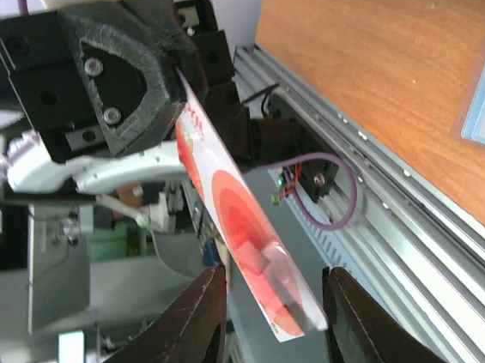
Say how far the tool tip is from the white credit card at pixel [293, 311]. 0.010 m
